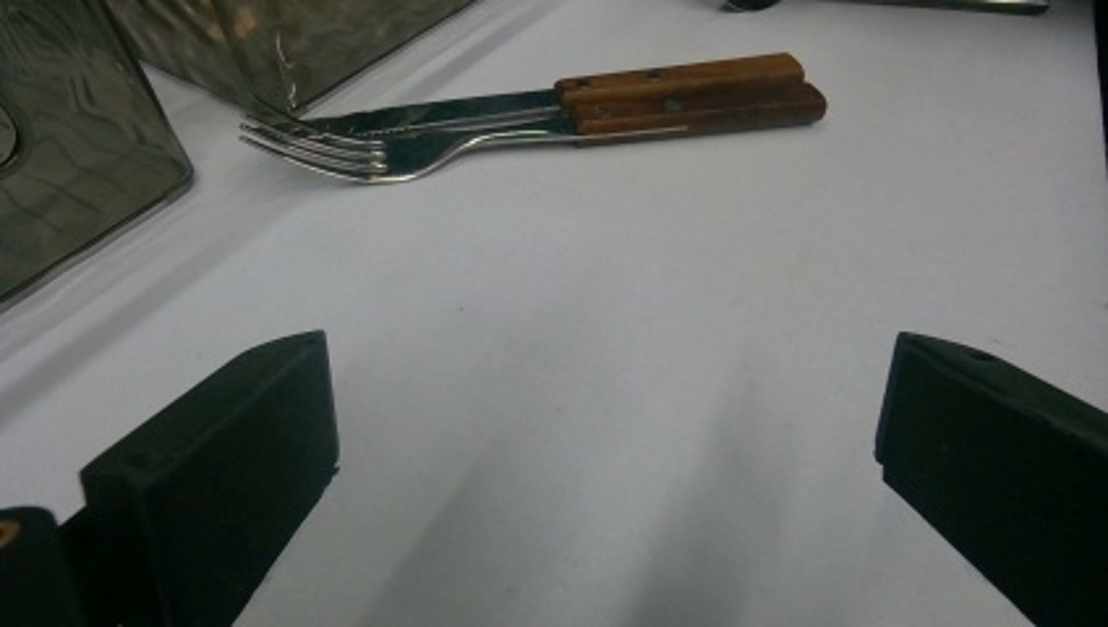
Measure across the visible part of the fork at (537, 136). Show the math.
Physical span ≈ 19.2 cm
Edges: (271, 152), (814, 121)
Apparent span = √((814 − 271)² + (152 − 121)²) = 544 px
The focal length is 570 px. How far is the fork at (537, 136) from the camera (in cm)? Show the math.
Depth = focal length × physical span ÷ apparent span = 570 × 19.2 ÷ 544 = 20.1 cm
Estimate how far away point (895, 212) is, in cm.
19.4
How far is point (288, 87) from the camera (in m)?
0.195
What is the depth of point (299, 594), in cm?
11.3
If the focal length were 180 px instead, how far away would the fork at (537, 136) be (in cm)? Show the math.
Depth = focal length × physical span ÷ apparent span = 180 × 19.2 ÷ 544 = 6.4 cm
